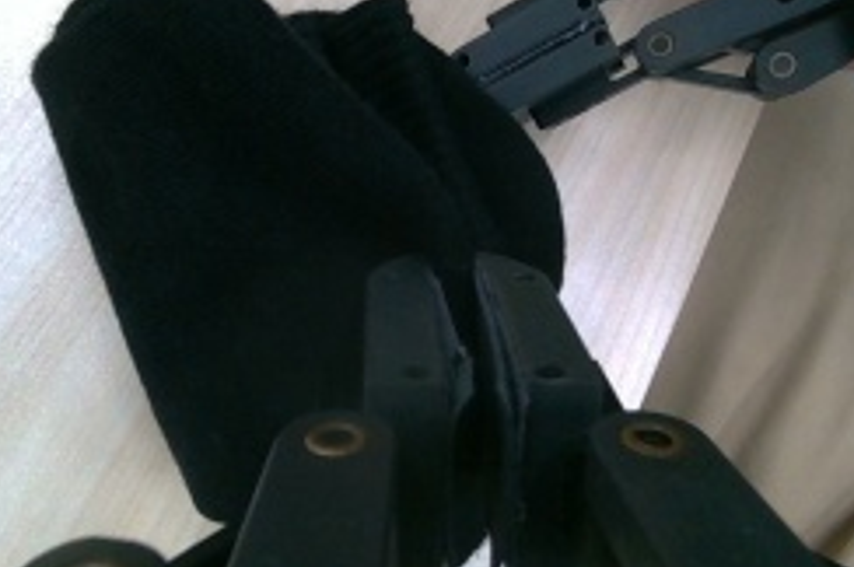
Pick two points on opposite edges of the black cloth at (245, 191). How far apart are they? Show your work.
True span ≈ 7.3 cm
Opposite edges: (110, 291), (435, 53)
Span in the image = √((435 − 110)² + (291 − 53)²) = 403 px
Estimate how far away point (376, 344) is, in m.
0.086
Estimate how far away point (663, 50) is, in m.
0.147
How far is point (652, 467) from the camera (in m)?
0.066
